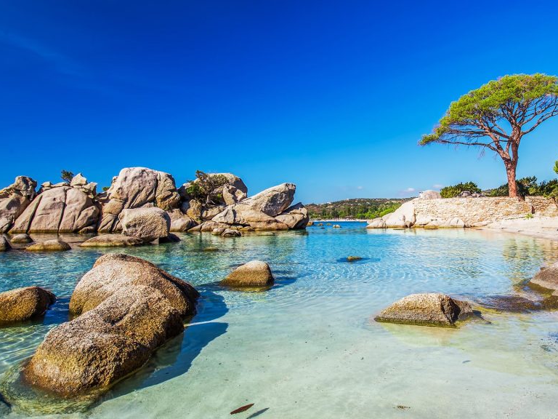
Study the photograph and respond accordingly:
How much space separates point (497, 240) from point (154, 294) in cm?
2132

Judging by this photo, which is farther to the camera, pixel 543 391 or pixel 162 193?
pixel 162 193

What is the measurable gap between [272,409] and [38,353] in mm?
2919

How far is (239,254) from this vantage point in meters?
17.9

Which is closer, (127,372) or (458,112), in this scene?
(127,372)

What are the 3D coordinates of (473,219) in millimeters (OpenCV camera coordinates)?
(21103, 1063, 35155)

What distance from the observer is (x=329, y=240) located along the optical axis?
26.0m

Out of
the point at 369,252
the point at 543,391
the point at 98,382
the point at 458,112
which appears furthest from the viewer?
the point at 458,112

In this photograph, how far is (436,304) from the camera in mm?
5676

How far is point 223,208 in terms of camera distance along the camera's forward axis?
49.3 meters

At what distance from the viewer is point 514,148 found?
1276 inches

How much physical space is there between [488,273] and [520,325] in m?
5.24

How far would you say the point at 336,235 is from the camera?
3230 centimetres

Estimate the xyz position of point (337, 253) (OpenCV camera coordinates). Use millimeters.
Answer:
(3012, 2228, 17101)

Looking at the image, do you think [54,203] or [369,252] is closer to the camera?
[369,252]

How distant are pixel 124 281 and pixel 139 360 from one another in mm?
2906

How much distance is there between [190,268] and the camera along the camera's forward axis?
43.5 ft

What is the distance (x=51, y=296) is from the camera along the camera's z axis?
832 cm

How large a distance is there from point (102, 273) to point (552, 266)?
1071 cm

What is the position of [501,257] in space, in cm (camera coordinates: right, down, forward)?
(908, 194, 1310)

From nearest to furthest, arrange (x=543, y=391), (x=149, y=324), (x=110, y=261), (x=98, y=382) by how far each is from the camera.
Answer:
(x=543, y=391) < (x=98, y=382) < (x=149, y=324) < (x=110, y=261)

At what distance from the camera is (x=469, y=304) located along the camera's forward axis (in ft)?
20.5

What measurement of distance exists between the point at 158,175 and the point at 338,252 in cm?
3611
